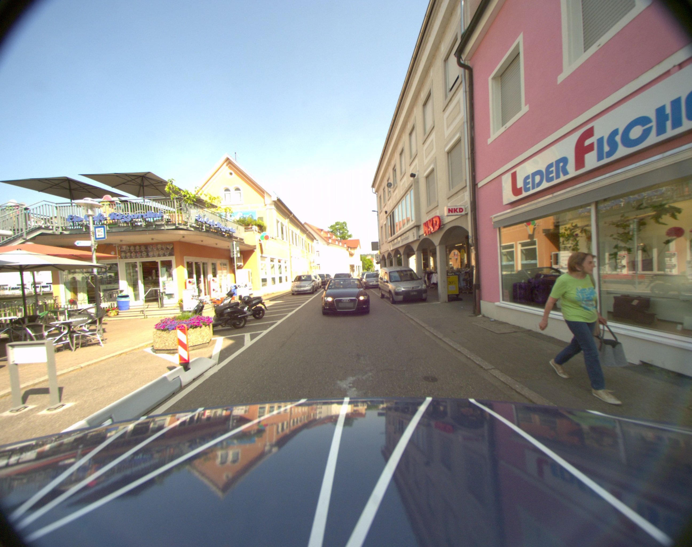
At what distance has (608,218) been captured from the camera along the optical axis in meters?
4.70

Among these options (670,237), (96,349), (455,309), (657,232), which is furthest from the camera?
(455,309)

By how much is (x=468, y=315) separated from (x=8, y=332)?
1434 cm

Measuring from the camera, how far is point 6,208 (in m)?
10.3

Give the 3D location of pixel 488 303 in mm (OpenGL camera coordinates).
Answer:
(4048, -786, -6949)

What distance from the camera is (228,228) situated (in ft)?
48.4

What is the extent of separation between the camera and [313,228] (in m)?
59.6

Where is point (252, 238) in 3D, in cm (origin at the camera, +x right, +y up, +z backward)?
(-672, 269, -1716)

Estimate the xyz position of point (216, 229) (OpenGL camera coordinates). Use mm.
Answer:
(-6925, 2504, -12889)

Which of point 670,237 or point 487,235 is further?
point 487,235

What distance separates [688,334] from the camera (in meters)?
3.34

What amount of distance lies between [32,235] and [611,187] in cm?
1755

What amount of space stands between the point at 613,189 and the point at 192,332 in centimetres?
777

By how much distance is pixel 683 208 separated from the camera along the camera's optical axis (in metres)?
3.66

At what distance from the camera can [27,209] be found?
1076cm

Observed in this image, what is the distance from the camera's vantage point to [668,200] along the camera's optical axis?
3.83 m

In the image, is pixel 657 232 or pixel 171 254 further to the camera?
pixel 171 254

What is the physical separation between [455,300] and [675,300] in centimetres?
751

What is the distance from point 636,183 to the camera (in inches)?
126

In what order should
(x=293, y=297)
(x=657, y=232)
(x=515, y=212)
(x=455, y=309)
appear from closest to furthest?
(x=657, y=232), (x=515, y=212), (x=455, y=309), (x=293, y=297)

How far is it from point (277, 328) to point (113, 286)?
9.71 m

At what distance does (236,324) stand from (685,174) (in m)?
8.85

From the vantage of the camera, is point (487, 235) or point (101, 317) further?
point (101, 317)
